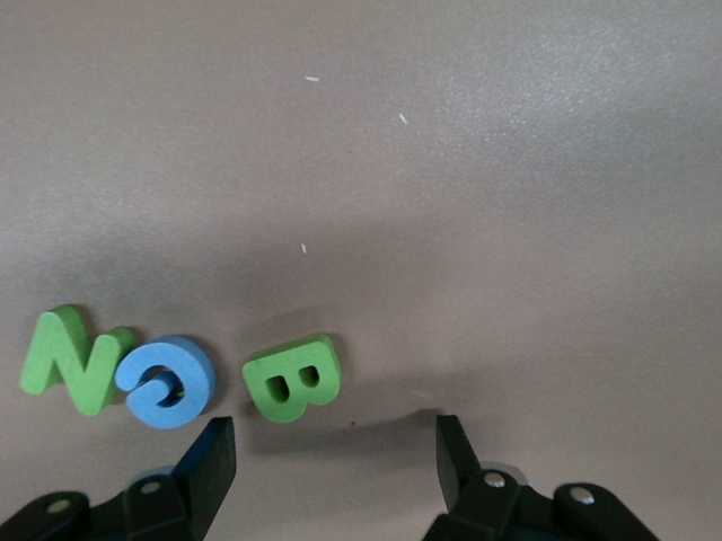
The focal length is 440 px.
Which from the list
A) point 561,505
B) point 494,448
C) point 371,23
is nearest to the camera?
point 561,505

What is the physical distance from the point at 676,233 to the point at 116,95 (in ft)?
0.617

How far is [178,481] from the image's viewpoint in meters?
0.115

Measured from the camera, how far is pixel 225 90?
138 millimetres

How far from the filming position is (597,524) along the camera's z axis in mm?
91

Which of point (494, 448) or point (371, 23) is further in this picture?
point (494, 448)

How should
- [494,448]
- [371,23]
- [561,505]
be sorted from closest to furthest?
[561,505]
[371,23]
[494,448]

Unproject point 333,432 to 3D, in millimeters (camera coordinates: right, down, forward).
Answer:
(-11, 58, 158)

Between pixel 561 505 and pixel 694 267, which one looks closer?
pixel 561 505

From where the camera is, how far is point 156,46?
0.137 metres

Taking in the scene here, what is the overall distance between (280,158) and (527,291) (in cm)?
9.3

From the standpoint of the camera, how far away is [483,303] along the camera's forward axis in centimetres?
14.8

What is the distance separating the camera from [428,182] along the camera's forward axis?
0.142 m

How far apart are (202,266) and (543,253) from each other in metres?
0.115

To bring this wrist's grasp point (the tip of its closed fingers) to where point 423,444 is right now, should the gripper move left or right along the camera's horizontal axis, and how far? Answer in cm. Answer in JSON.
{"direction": "right", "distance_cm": 3.3}

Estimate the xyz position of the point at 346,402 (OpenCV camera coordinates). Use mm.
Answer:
(-6, 47, 156)

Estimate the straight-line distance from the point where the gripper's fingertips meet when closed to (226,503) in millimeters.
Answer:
50

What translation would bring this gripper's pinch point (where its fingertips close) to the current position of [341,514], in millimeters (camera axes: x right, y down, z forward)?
(2, 32, 0)

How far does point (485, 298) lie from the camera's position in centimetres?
14.8

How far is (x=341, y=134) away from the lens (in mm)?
140

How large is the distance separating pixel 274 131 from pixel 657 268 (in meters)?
0.134

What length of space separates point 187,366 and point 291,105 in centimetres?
9.3

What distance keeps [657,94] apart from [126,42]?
6.60 inches

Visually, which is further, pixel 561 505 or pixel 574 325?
pixel 574 325

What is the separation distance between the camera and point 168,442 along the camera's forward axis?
0.161 metres

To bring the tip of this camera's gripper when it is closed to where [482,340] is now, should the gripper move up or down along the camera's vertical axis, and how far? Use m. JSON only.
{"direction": "up", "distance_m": 0.036}

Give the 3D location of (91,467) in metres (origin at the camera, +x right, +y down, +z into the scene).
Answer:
(-0.103, 0.074, 0.164)
